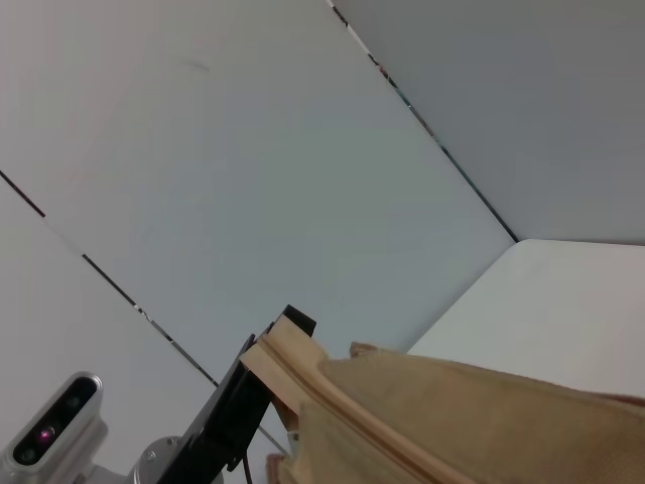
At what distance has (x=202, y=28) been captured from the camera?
69.3 cm

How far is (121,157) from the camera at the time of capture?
0.68 m

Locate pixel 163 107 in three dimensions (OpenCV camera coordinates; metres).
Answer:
(-0.186, -0.153, 0.690)

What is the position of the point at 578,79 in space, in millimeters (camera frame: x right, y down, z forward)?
(204, -135, 505)

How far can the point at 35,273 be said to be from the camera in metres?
0.67

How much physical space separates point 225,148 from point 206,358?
24.9cm

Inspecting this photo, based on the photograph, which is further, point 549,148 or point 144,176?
point 144,176

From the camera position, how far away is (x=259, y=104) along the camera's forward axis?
0.72 m

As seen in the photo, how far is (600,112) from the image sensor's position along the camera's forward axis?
0.52 m

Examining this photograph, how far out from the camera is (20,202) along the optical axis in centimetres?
66.0

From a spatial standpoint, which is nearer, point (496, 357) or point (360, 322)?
point (496, 357)

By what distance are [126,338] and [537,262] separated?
0.48 metres

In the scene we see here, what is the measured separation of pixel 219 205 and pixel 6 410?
319mm

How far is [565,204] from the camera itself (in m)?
0.65

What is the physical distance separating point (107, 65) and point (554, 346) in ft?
1.79

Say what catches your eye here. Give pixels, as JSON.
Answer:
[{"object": "bag", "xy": [484, 425]}]

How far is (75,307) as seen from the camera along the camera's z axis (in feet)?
2.23

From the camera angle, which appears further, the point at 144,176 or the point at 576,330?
the point at 144,176
